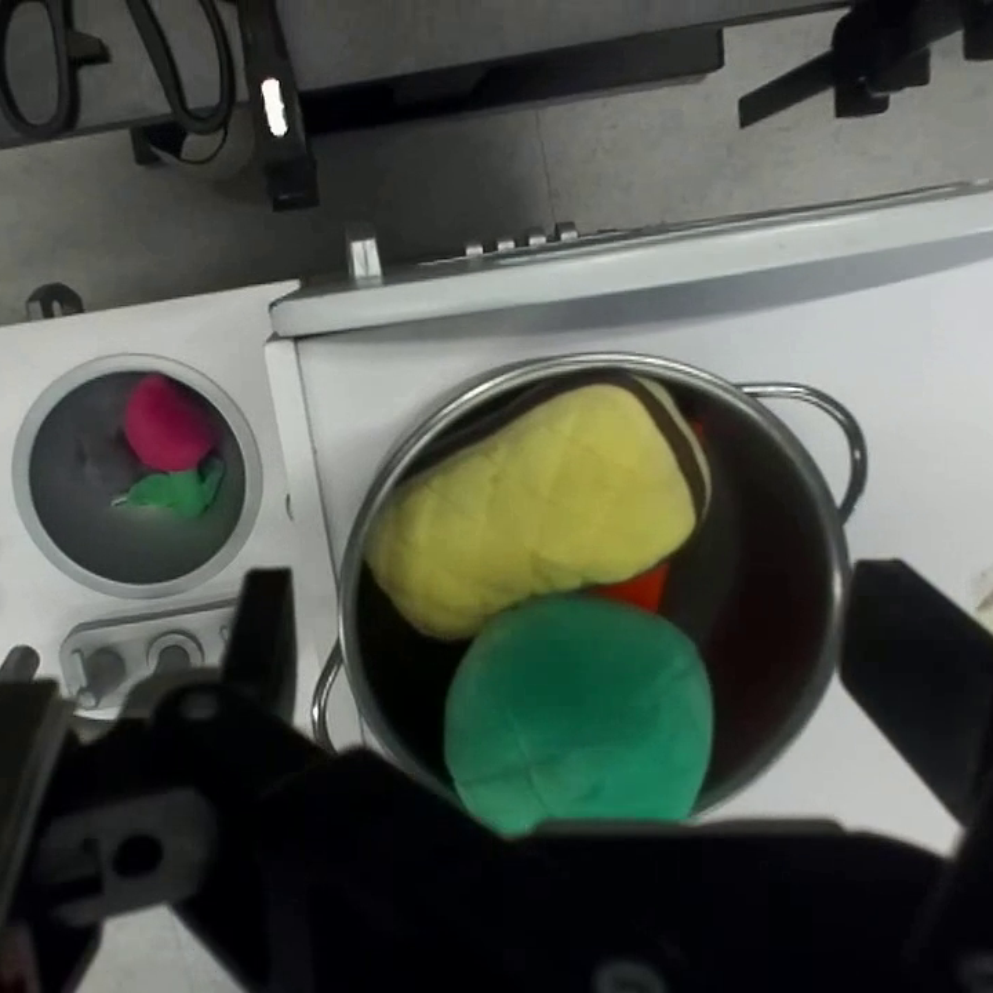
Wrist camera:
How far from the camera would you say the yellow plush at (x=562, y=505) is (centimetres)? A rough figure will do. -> 23cm
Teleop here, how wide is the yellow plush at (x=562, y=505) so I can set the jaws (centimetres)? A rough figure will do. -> 4cm
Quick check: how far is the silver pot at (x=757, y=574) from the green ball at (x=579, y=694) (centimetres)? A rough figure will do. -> 8cm
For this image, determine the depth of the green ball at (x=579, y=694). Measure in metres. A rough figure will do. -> 0.22m
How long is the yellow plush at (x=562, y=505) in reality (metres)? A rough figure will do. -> 0.08m
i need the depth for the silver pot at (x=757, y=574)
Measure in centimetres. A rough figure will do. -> 27cm
